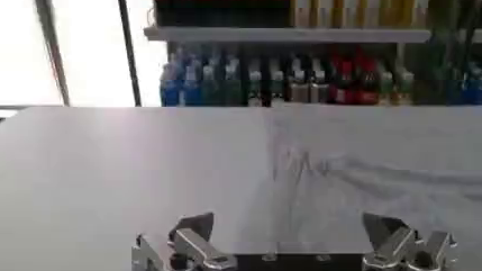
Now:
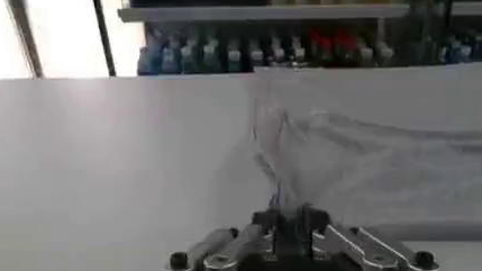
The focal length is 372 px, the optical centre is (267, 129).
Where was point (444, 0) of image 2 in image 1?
[466, 27]
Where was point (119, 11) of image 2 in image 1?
[145, 30]
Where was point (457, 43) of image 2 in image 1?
[478, 69]
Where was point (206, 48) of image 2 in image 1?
[227, 68]
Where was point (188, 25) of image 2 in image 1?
[211, 43]
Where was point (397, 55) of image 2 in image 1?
[416, 79]
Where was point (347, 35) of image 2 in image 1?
[367, 58]
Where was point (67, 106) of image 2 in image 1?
[107, 137]
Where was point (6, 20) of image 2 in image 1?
[34, 33]
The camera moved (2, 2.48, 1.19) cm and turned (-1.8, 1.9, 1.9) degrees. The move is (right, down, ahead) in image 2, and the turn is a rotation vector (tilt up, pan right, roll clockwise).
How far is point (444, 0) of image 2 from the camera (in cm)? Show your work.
Match in image 1: (466, 27)
Lens distortion: small
With the camera's turn undone = (466, 27) rotated by (1.8, -1.9, -1.9) degrees = (449, 10)
Disparity in y = 10 - 0 = 10 px
Pixels from centre = 10 - 129 = -119 px
Depth = (focal length * move down - pixels from centre * move ahead) / disparity = (372 * 2.48 - (-119) * 1.19) / 10 = (922.56 - (-141.61)) / 10 = 1064.17 / 10 = 106.4 cm
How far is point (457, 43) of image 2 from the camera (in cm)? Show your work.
Match in image 1: (478, 69)
Lens distortion: small
With the camera's turn undone = (478, 69) rotated by (1.8, -1.9, -1.9) degrees = (461, 51)
Disparity in y = 51 - 43 = 8 px, too small to triangulate
Depth by eye ≈ 128.5 cm
